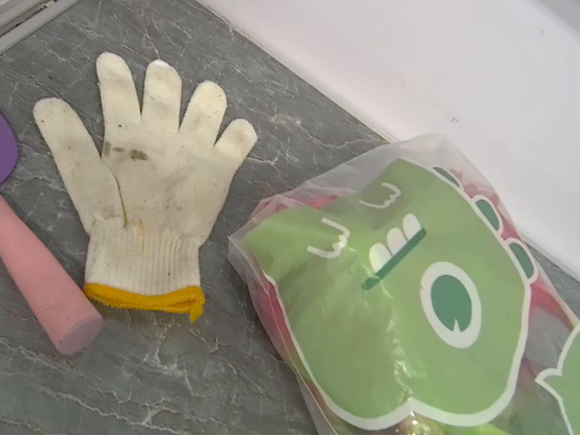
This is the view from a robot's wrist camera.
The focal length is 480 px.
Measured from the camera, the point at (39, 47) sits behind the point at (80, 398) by 10cm.
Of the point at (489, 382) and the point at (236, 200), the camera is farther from the point at (236, 200).
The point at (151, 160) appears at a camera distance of 34cm.
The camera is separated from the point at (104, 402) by 26cm.
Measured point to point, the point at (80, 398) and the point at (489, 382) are 22cm apart.
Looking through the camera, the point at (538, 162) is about 54cm away.
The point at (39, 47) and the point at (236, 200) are 19cm apart.
